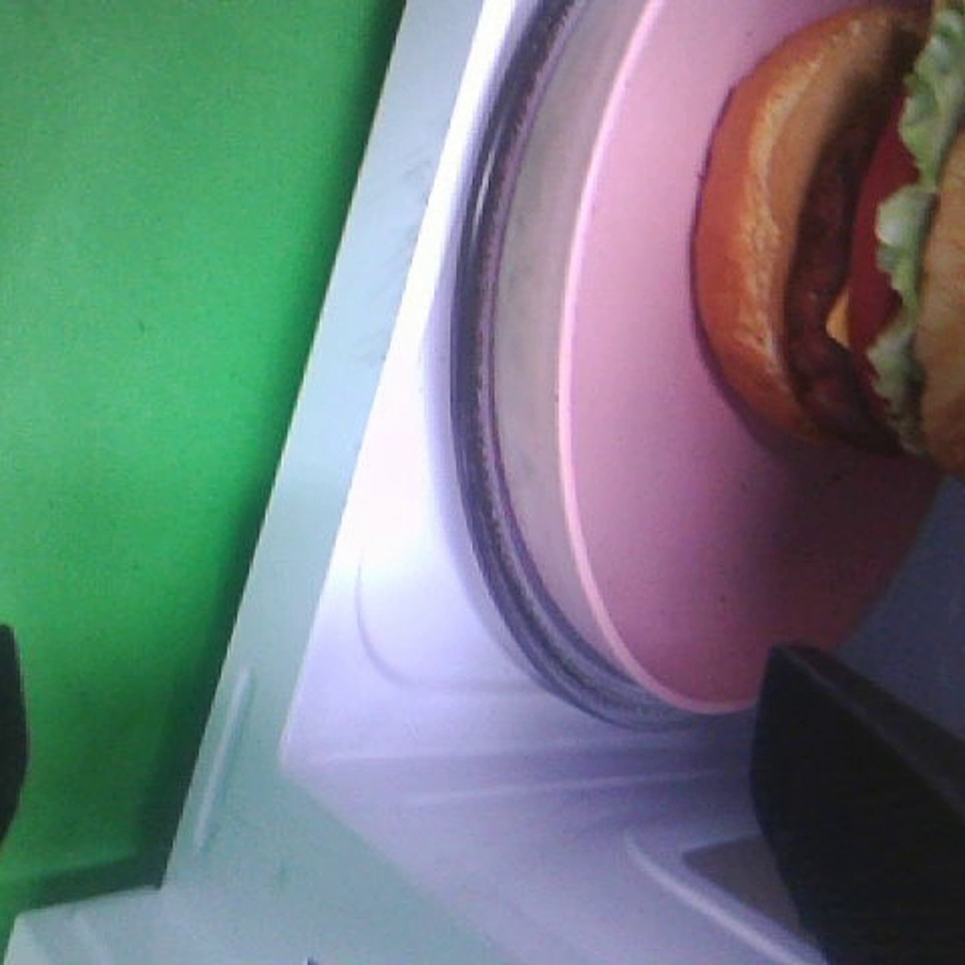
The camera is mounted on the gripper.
Question: Give the horizontal offset in the image from the fingertips to the pink plate @ (666, 443). A rough figure will do.
Answer: For the fingers to line up with the pink plate @ (666, 443), the hand should shift 7 centimetres to the right.

Question: Moving forward 20 centimetres along where it's aimed, does the hand stay short of the pink plate @ (666, 443)? Reply YES or NO.
Answer: NO

Question: Would the gripper still be short of the burger @ (885, 242) after advancing 24 centimetres in the direction it points? Reply YES or NO.
Answer: NO

Question: With depth held fixed, what translation aligns the gripper with the burger @ (885, 242)? A rough figure will do.
Answer: Pointing the fingers straight at the burger @ (885, 242) calls for a shift of 10 centimetres to the right and 4 centimetres up.

